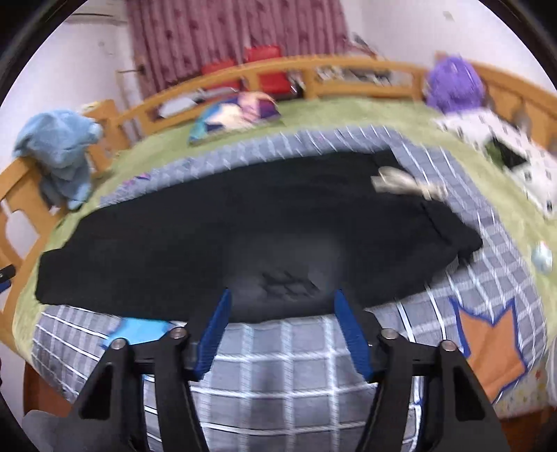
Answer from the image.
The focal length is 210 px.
What is the distance between the camera and pixel (165, 243), in millimeters?
About 310 millimetres

What is the distance between the camera and pixel (108, 261), in millimeters?
About 303 millimetres

What is the distance between the camera and pixel (441, 112), in millimeters?
About 769 millimetres

What is the distance between the camera and pixel (147, 159), in millimeters?
About 761 millimetres

